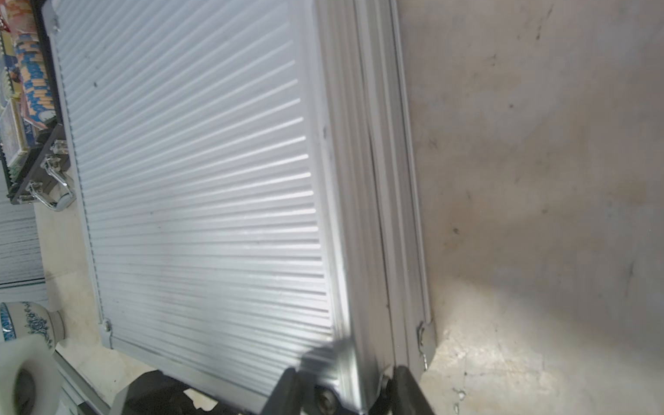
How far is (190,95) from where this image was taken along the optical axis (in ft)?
0.349

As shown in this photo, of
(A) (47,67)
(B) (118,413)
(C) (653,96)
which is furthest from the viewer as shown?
(A) (47,67)

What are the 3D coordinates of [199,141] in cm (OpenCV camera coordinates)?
(-4.7, -2.2, 10.7)

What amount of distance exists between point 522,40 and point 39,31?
43.6 centimetres

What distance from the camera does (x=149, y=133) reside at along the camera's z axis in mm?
127

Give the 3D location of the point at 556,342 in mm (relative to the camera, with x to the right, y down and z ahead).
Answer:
(81, 45, 101)

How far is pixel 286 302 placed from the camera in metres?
0.091

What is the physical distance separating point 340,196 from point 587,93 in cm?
8.5

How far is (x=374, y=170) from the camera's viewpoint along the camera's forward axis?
0.281 ft

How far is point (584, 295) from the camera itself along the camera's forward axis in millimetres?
94

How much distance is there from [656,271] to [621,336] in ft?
0.074

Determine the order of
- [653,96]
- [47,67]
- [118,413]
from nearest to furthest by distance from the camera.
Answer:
[653,96] < [118,413] < [47,67]

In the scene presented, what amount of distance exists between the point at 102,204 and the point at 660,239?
0.238m

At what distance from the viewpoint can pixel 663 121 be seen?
3.04 inches

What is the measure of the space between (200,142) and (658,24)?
0.145m

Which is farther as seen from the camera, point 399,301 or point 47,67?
point 47,67

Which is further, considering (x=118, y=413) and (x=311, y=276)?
(x=118, y=413)

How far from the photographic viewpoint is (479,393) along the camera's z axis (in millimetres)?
120

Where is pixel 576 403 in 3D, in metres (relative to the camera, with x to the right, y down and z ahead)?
(0.087, 0.065, 0.099)

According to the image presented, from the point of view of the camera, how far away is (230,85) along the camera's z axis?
9.4 cm

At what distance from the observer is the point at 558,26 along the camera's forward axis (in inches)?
3.48
